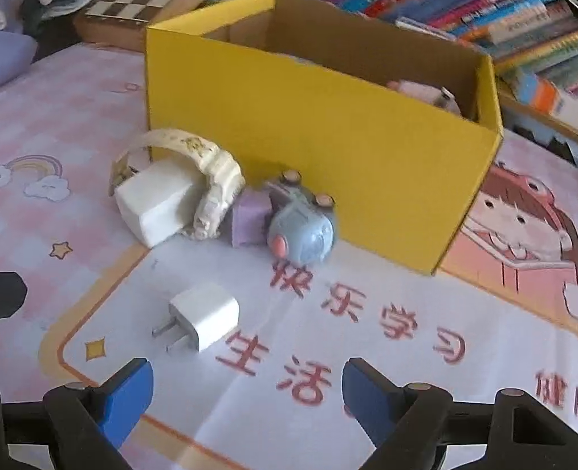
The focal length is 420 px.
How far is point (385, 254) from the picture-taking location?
0.969 ft

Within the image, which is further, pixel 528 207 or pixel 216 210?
pixel 528 207

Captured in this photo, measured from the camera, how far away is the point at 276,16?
0.42m

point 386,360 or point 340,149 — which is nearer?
point 386,360

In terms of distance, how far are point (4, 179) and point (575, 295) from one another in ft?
1.64

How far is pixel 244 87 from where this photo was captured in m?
0.26

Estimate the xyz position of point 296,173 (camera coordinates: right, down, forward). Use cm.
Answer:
(0.5, -4.1, 28.0)

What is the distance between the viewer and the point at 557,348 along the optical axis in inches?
10.35

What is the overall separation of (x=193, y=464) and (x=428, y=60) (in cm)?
40.0

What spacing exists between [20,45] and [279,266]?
0.43m

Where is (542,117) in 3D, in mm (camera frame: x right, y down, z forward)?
(365, -172, 515)

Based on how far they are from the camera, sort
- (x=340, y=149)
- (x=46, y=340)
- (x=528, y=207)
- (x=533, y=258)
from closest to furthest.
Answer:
(x=46, y=340), (x=340, y=149), (x=533, y=258), (x=528, y=207)

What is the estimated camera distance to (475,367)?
24.2cm

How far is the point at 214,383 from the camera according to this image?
0.21m

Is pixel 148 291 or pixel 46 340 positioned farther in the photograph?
pixel 148 291

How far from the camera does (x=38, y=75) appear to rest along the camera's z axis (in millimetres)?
447

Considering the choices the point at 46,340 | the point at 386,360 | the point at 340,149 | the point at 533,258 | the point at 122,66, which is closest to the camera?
the point at 46,340

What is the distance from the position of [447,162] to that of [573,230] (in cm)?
26.2

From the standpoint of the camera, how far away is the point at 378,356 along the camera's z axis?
0.24 metres

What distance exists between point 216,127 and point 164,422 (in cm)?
19.3

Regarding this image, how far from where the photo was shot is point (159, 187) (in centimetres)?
24.9

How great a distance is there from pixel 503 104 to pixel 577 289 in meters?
0.33

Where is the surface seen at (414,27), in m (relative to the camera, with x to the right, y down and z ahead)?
(0.185, -0.298, 0.542)
